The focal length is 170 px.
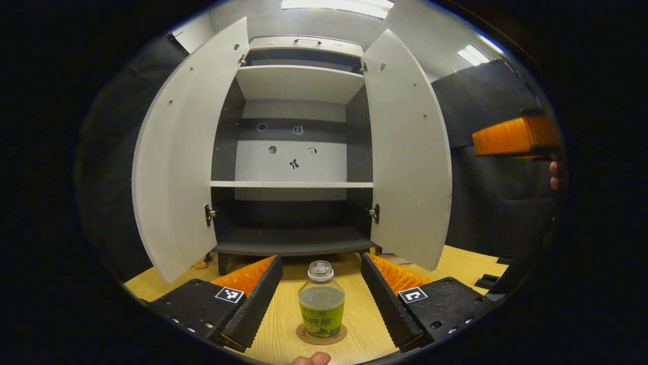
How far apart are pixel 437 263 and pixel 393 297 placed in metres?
0.249

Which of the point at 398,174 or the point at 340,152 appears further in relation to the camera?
the point at 340,152

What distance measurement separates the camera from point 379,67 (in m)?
0.356

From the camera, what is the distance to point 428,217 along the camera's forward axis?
25.3cm

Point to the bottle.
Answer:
[321,307]

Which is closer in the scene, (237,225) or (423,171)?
(423,171)

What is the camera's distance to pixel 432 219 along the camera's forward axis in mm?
243

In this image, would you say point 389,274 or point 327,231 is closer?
point 389,274

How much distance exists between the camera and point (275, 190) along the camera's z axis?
2.104 feet

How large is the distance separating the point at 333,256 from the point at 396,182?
0.397 metres

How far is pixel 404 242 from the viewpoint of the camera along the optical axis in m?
0.311

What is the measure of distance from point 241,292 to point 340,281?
42.4 cm

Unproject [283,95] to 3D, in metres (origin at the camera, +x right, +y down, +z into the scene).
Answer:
(-0.174, -0.451, 0.600)

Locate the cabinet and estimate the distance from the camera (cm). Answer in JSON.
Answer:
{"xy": [291, 185], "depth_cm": 40.5}

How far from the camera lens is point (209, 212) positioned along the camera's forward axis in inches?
12.55

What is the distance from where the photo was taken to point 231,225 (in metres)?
0.522

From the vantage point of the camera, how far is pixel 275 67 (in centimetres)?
39.8

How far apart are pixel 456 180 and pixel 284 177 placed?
1.131 m

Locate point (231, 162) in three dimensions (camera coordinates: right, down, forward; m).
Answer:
(-0.356, -0.096, 0.551)
